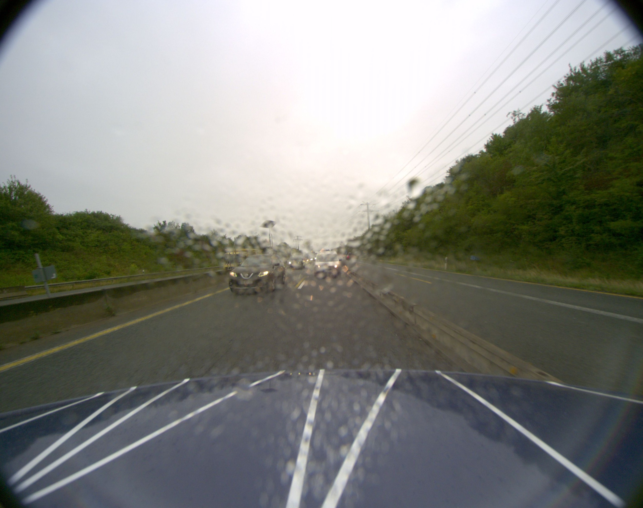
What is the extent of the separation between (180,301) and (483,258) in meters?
20.3

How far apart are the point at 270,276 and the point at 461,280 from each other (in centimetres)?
993

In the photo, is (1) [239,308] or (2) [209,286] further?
(2) [209,286]

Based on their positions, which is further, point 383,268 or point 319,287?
point 383,268

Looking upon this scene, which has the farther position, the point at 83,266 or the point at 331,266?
the point at 83,266

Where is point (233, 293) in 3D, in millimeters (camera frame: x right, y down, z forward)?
(-3772, 1564, 9544)

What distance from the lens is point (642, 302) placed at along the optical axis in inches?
259

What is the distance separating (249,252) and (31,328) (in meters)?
23.9

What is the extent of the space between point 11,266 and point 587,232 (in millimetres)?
45166

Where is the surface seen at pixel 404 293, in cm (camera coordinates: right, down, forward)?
(329, 149, 907)

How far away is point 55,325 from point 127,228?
4773 centimetres

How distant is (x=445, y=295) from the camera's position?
8496 mm

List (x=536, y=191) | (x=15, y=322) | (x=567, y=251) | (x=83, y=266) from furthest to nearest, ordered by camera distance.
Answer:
(x=83, y=266) > (x=536, y=191) > (x=567, y=251) > (x=15, y=322)

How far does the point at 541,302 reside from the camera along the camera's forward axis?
268 inches

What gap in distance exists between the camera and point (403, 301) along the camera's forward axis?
761 cm

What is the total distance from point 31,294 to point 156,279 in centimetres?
1218

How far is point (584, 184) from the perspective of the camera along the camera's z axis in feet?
42.5

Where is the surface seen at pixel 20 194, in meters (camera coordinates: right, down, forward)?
(-33.26, -6.81, 24.89)

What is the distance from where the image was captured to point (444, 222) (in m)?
22.9

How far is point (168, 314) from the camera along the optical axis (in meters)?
6.96

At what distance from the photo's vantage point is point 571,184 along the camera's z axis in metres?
12.9

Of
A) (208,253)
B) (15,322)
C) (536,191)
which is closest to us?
(15,322)

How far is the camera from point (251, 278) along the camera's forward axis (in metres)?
9.01
